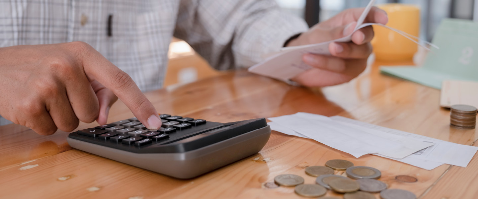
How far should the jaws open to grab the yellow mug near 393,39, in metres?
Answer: 0.086 metres
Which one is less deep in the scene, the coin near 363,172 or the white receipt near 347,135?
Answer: The coin
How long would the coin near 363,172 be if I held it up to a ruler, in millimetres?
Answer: 27 millimetres
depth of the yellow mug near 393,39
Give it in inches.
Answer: 38.3 inches
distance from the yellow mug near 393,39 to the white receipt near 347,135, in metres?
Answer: 0.526 metres
